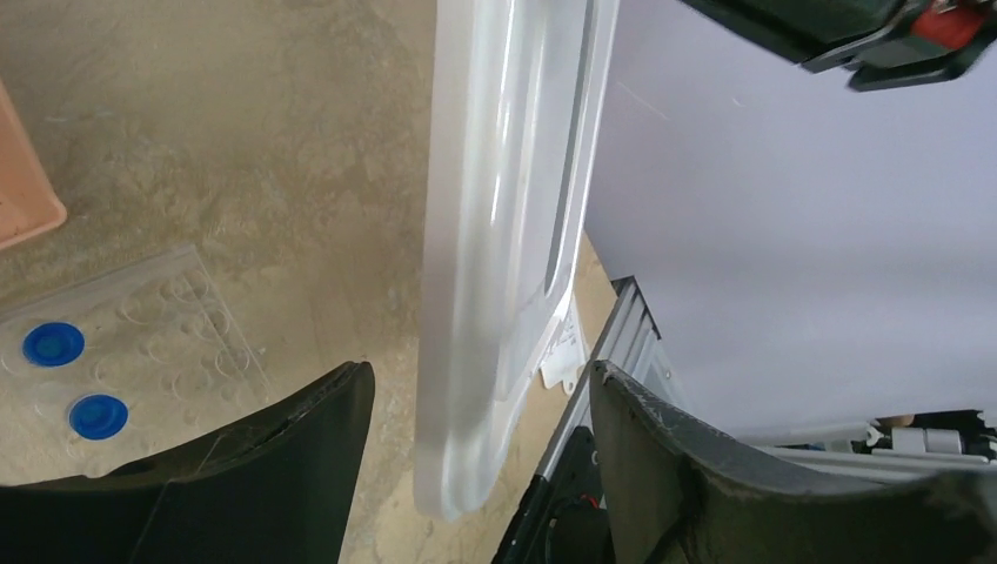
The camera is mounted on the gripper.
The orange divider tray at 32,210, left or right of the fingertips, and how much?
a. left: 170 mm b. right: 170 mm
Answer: a
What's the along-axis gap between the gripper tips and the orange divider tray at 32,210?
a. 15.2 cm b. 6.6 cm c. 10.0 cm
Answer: b
